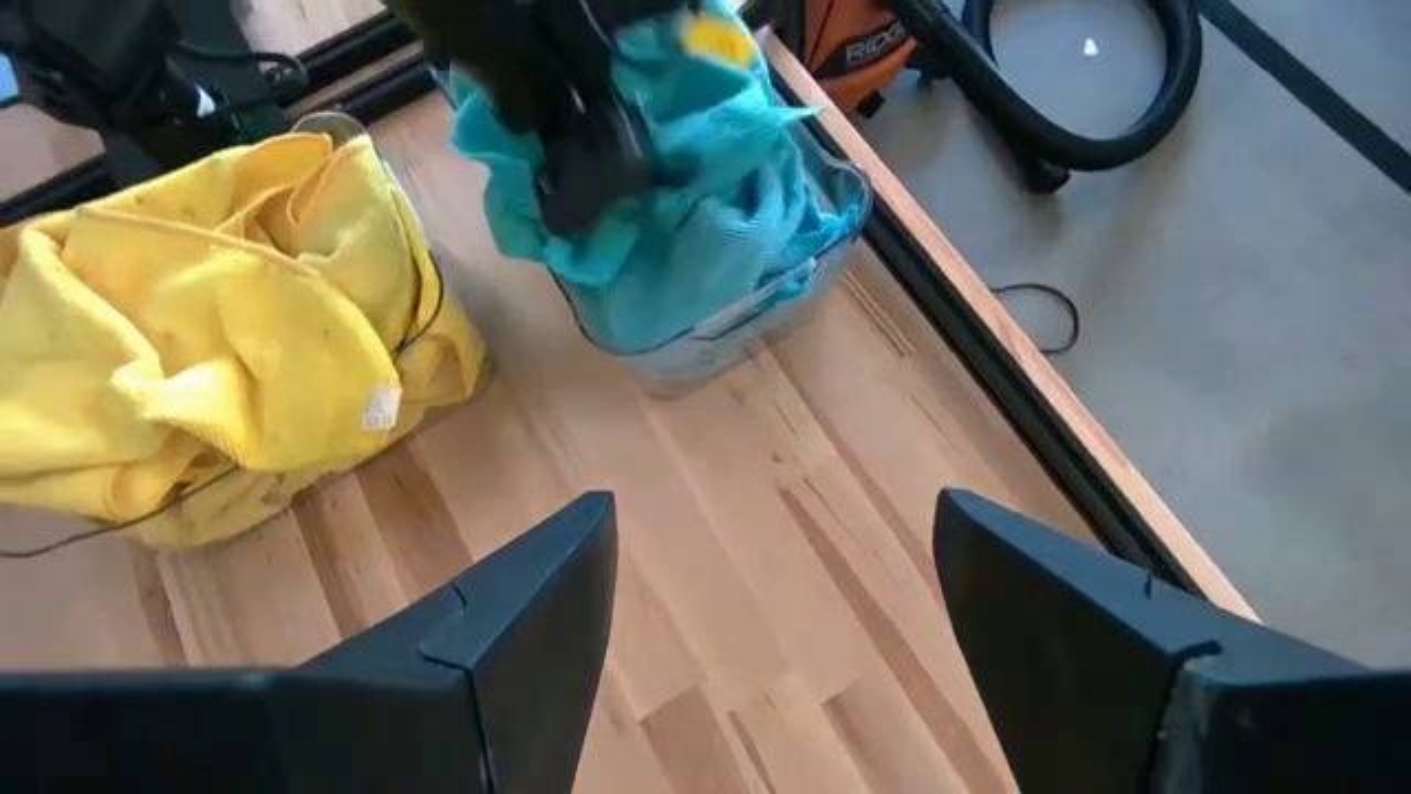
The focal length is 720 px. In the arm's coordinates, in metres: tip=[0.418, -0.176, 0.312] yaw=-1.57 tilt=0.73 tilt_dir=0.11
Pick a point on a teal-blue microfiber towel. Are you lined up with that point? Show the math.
Teal-blue microfiber towel: pixel (693, 241)
Where the gripper would land if it went straight down: (790, 632)
Gap right in the image ≈ -0.042 m
Gap up in the image ≈ 0.182 m
Image right, in the arm's axes = (cos(yaw), sin(yaw)) = (cos(-1.57), sin(-1.57)) = (0.001, -1.000)
Image up, in the arm's axes = (-sin(yaw), cos(yaw)) = (1.000, 0.001)
Move = gap right × image right + gap up × image up = -0.042 × (0.001, -1.000) + 0.182 × (1.000, 0.001) = (0.182, 0.042) m
Target = tip + move = (0.418, -0.176) + (0.182, 0.042) = (0.600, -0.134) m
Length of the move = √(0.182² + 0.042²) = 0.187 m
Lined up (within 0.02 m)? 0.187 ≥ 0.02, so no
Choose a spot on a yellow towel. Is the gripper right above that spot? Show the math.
Yellow towel: pixel (237, 338)
Where the gripper would land if it went straight down: (790, 632)
Gap right in the image ≈ -0.281 m
Gap up in the image ≈ 0.139 m
Image right, in the arm's axes = (cos(yaw), sin(yaw)) = (cos(-1.57), sin(-1.57)) = (0.001, -1.000)
Image up, in the arm's axes = (-sin(yaw), cos(yaw)) = (1.000, 0.001)
Move = gap right × image right + gap up × image up = -0.281 × (0.001, -1.000) + 0.139 × (1.000, 0.001) = (0.139, 0.281) m
Target = tip + move = (0.418, -0.176) + (0.139, 0.281) = (0.557, 0.105) m
Length of the move = √(0.139² + 0.281²) = 0.313 m
Lined up (within 0.02 m)? 0.313 ≥ 0.02, so no
